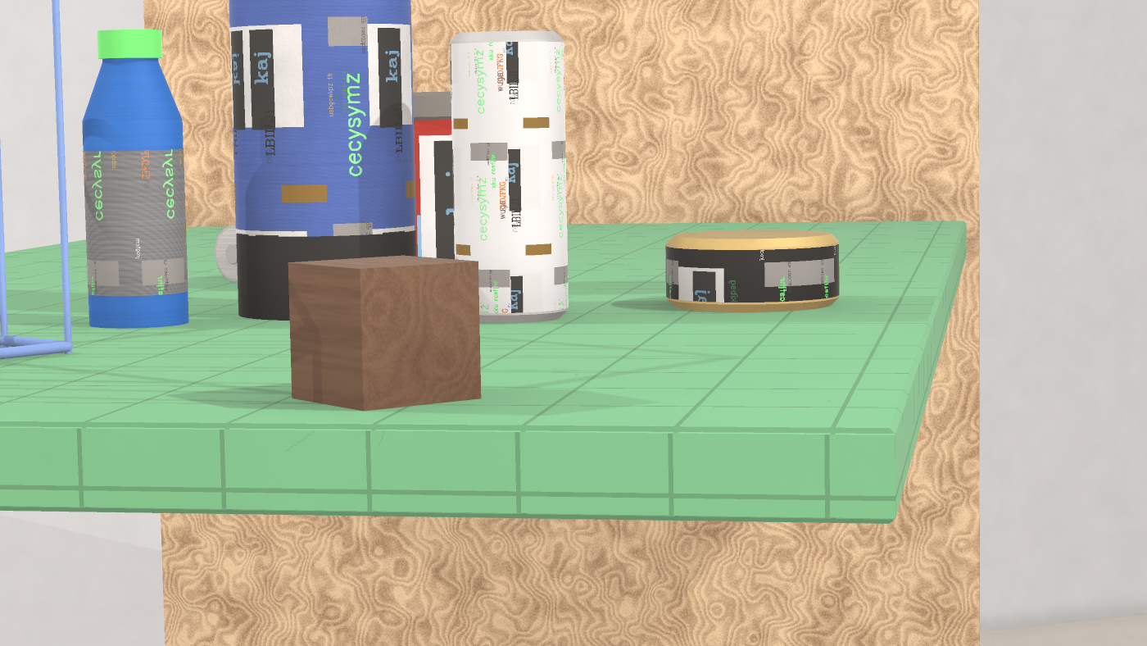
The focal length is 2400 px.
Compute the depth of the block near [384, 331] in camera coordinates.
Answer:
~31.6 inches
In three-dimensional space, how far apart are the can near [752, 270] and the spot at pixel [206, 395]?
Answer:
~14.2 inches
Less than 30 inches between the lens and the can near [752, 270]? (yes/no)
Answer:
no
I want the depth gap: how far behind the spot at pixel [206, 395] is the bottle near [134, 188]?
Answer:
~10.1 inches
